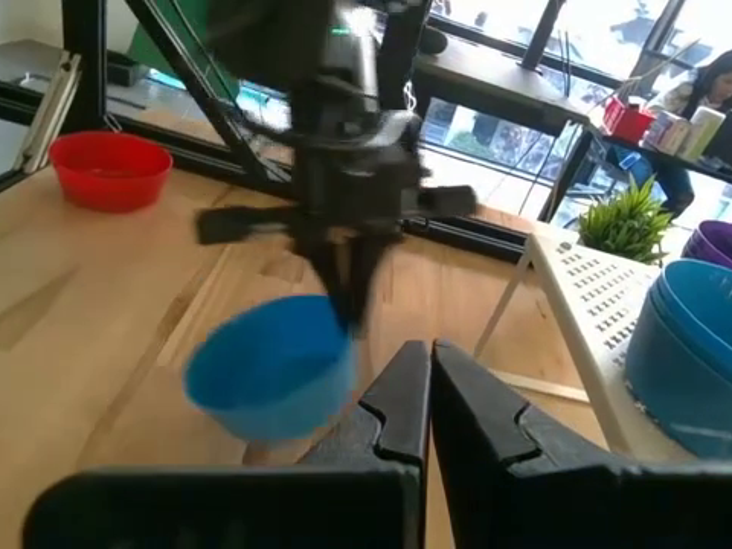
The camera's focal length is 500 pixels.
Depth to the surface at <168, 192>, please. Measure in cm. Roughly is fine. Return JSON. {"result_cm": 60}
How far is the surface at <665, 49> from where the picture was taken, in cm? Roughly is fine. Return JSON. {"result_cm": 312}
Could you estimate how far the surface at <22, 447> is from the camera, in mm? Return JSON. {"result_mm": 306}
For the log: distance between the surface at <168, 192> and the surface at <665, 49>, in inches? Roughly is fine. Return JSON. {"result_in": 142}
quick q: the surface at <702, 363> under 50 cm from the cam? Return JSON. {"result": true}
